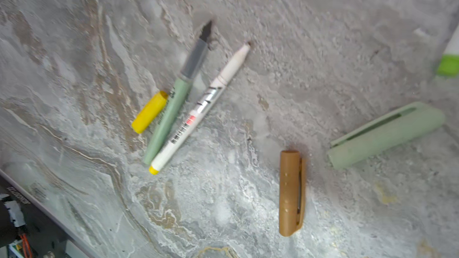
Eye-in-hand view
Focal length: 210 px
The displacement taking the tan cap at pixel column 290, row 194 to the white pen at pixel column 197, row 110, expressed in the camera's left/right, up/down and forward/back, is 0.067 metres to the left, 0.057 metres up and 0.016 metres forward.
Compared with the pale green pen at pixel column 171, row 113, the tan cap at pixel column 290, row 194 sits to the right in the photo.
Since the pale green cap at pixel column 387, row 134 won't move, the tan cap at pixel column 290, row 194 must go to the right in the image to meet it.
Carrying the yellow cap at pixel column 149, row 111 to the pale green cap at pixel column 387, row 134 means a horizontal move to the right in the frame.
The way the tan cap at pixel column 290, row 194 must go, vertically in the frame, to land at the yellow cap at pixel column 149, row 111 is up.
Pushing the yellow cap at pixel column 149, row 111 to the pale green cap at pixel column 387, row 134 moves it, in depth from the camera, closer
